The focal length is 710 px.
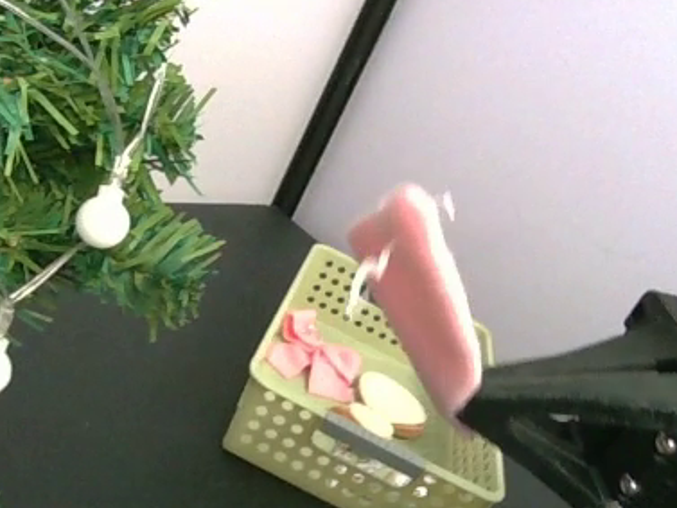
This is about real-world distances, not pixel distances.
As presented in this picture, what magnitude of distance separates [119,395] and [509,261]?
534 mm

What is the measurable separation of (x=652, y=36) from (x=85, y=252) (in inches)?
29.24

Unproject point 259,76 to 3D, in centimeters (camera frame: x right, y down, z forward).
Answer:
(-10.2, -22.6, 91.3)

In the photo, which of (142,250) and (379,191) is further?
(379,191)

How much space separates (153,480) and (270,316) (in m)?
0.29

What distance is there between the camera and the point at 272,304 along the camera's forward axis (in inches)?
30.59

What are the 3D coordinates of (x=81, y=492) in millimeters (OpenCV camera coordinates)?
(-169, 157, 440)

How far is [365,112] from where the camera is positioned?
101.8 cm

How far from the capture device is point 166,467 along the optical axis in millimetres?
495

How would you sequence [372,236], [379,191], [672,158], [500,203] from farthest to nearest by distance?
[379,191] → [500,203] → [672,158] → [372,236]

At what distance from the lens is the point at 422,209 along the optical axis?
170 mm

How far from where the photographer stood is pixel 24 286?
190 mm

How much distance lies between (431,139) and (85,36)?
0.79 m

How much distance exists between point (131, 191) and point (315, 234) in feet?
2.79

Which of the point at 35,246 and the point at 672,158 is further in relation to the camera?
the point at 672,158

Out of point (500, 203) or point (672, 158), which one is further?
point (500, 203)

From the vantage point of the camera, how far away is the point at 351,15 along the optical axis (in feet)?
3.18

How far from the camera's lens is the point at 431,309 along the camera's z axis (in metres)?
0.20

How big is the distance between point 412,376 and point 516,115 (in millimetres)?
347

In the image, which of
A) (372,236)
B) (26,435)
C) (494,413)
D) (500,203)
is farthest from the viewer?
(500,203)

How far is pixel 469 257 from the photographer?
3.042 ft

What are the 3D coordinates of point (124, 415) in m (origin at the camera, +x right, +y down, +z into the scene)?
(-0.163, 0.123, 0.520)

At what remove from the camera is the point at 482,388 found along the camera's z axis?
0.23 metres
